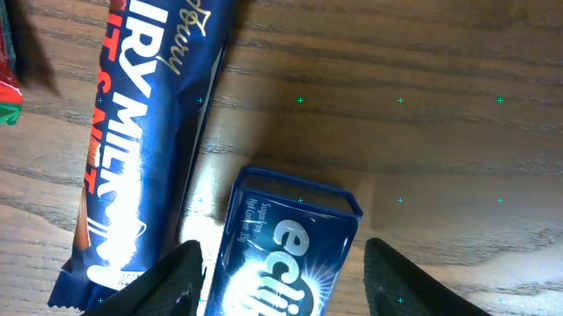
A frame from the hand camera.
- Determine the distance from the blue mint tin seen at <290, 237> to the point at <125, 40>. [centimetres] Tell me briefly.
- It comes to 6.8 centimeters.
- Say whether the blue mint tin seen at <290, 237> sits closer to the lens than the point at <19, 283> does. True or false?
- True.
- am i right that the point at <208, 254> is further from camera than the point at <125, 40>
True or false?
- True.
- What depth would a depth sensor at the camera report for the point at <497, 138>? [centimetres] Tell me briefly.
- 9.4 centimeters, roughly.
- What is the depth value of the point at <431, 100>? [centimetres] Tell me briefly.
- The camera is 9.1 centimeters from the point at <431, 100>.
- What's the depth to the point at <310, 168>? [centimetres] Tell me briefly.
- Estimated at 9.9 centimeters.
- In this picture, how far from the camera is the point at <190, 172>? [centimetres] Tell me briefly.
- 9.7 centimeters or so.
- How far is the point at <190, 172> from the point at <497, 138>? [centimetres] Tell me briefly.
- About 10.3 centimeters.
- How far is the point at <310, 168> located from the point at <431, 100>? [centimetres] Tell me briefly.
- Somewhere around 4.5 centimeters.
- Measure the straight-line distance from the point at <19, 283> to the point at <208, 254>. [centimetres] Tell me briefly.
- Just about 8.5 centimeters.
